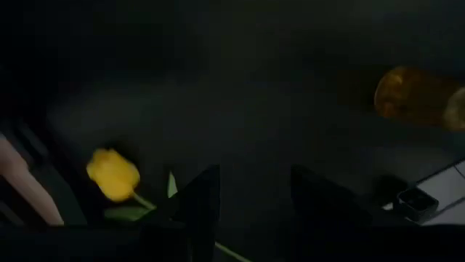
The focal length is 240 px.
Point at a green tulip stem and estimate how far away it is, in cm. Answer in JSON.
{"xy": [144, 202], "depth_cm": 28.0}
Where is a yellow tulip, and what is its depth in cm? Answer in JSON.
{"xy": [112, 171], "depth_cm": 23.1}
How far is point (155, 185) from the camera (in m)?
0.28
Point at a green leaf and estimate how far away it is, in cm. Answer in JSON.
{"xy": [125, 213], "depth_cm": 27.6}
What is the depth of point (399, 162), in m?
0.42
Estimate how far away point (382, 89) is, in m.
0.30
